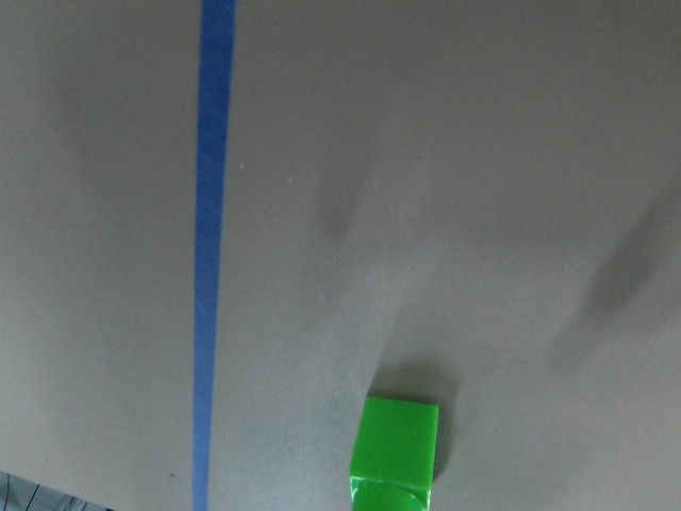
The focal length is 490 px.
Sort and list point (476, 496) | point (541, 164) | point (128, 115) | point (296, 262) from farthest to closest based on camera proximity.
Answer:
point (476, 496), point (296, 262), point (128, 115), point (541, 164)

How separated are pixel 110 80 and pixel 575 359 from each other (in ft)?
0.600

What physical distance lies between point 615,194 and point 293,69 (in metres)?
0.098

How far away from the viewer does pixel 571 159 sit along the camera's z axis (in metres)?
0.136

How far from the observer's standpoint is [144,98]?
15.4 cm

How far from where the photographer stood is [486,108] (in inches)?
5.24

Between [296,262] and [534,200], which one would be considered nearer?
[534,200]

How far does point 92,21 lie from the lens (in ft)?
0.469

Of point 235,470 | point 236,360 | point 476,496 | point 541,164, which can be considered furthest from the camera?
point 235,470

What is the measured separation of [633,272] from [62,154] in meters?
0.195

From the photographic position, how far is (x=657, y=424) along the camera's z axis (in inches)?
7.37

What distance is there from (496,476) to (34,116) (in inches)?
9.46

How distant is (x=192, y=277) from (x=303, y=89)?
9.2 centimetres

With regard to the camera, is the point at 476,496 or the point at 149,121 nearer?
the point at 149,121

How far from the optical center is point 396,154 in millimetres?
146

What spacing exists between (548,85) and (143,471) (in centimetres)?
30.8

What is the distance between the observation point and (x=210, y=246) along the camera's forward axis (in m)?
0.184

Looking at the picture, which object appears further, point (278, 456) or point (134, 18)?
point (278, 456)

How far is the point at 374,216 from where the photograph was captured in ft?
0.527

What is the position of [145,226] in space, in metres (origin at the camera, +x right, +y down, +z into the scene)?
(-0.074, -0.010, 0.185)

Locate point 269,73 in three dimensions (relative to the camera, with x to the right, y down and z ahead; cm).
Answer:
(-2.1, -5.1, 14.1)

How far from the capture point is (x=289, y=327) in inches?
7.89

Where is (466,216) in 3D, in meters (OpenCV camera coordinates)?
(0.039, -0.012, 0.153)
